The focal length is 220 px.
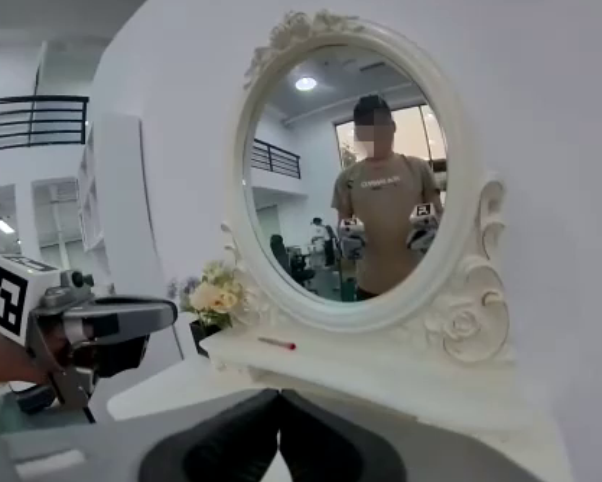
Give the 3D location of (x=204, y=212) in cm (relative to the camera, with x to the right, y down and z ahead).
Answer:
(-32.9, -10.4, 71.3)

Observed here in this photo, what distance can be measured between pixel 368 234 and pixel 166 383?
2.216ft

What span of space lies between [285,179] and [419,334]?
458 millimetres

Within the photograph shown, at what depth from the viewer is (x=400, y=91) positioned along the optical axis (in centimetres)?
38.3

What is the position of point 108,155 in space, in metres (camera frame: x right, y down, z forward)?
(-0.948, -0.480, 0.859)

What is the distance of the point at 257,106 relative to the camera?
534 millimetres

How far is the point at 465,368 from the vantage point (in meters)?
0.313

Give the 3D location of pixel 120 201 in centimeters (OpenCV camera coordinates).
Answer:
(-89.3, -23.5, 90.0)

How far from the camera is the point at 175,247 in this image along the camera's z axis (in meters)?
0.881

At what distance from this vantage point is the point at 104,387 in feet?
2.152

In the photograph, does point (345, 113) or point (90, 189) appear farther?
point (90, 189)

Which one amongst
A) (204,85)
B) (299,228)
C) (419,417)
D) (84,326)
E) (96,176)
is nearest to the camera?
(84,326)

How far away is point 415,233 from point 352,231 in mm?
129

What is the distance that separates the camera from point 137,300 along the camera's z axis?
7.08 inches

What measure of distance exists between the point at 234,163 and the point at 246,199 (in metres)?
0.102

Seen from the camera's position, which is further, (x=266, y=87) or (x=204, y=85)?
(x=204, y=85)

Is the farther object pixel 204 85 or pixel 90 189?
pixel 90 189

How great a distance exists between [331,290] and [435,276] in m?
0.234

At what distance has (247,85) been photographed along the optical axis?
0.501 meters

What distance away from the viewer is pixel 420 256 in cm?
38.4

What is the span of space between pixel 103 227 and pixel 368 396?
4.023ft

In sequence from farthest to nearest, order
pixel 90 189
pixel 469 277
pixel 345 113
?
1. pixel 90 189
2. pixel 345 113
3. pixel 469 277

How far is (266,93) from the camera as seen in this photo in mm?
521
